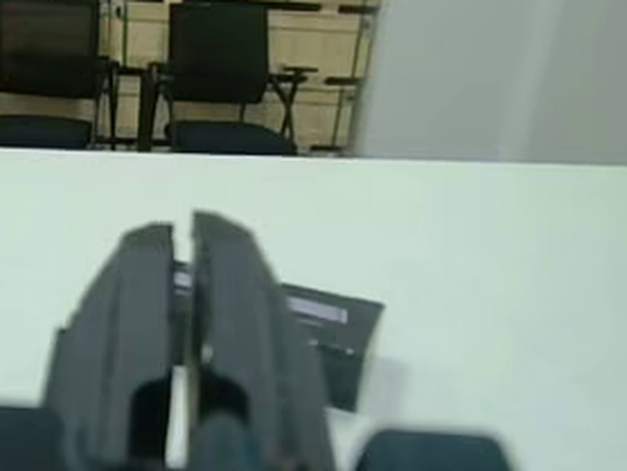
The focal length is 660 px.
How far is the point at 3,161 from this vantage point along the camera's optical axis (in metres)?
0.60

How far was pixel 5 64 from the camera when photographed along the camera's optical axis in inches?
98.06

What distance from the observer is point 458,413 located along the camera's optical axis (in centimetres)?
27.3

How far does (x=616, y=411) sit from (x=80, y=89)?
261.4cm

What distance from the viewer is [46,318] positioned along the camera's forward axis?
11.89 inches

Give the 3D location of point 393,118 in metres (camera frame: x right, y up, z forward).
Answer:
(0.315, 0.476, 2.909)

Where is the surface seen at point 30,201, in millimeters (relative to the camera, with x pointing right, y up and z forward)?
(-217, 28, 490)

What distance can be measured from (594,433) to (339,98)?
281.5cm

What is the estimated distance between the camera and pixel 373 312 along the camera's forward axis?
0.28 metres

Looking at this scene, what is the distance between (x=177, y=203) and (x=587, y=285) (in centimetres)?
28.7

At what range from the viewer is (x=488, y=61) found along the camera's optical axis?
113.71 inches

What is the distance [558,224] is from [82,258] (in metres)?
0.38

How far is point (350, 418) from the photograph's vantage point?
10.14 inches

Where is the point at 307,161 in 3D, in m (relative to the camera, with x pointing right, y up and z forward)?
(-0.007, 0.079, 0.730)

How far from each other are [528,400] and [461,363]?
1.32 inches

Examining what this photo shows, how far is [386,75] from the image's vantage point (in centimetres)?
285.7

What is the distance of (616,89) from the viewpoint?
9.667 feet
